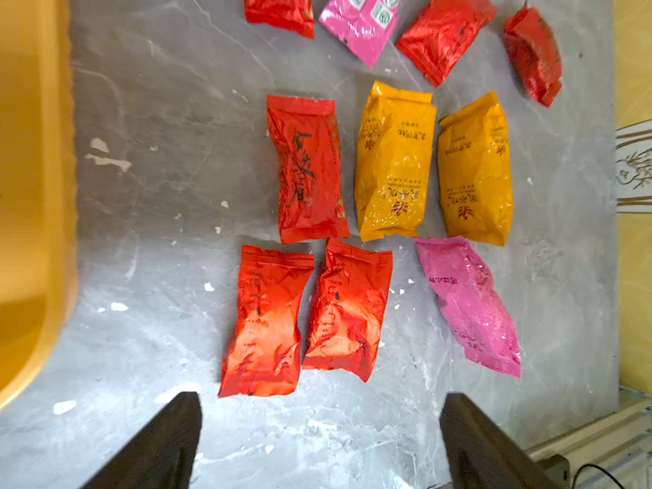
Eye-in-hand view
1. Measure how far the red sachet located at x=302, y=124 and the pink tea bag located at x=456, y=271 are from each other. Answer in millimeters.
around 160 mm
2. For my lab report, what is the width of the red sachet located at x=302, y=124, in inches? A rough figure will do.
around 2 in
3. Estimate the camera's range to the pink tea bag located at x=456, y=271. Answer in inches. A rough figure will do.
around 10 in
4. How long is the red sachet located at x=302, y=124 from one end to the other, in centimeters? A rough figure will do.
around 10 cm
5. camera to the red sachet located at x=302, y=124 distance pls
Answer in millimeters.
around 219 mm
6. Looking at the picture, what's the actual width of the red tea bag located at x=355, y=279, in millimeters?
around 51 mm
